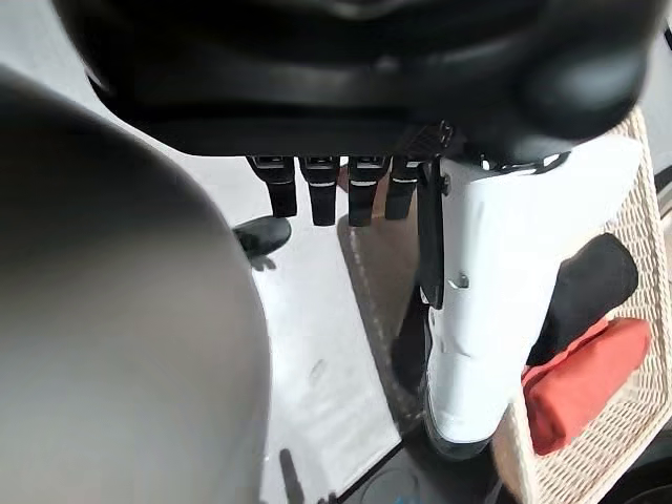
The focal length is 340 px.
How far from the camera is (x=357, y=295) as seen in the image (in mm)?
670

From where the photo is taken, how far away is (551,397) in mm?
443

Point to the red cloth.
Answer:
(584, 383)
